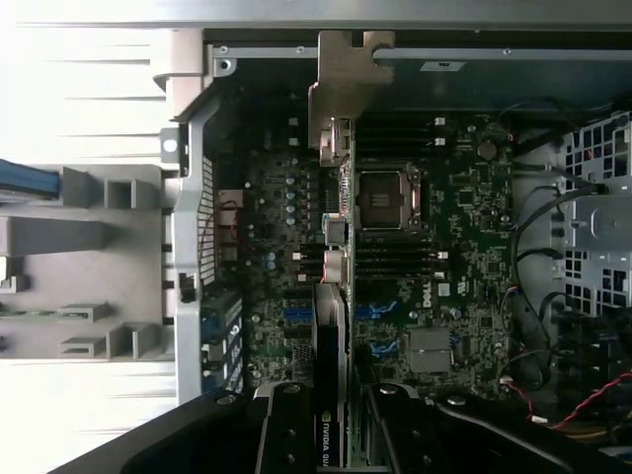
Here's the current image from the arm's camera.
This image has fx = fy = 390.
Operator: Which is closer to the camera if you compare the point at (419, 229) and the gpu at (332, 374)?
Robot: the gpu at (332, 374)
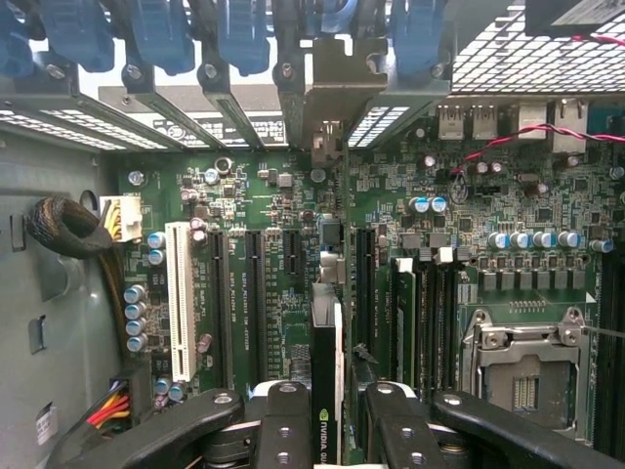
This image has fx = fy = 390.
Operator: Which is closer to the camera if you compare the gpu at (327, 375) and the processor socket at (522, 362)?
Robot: the gpu
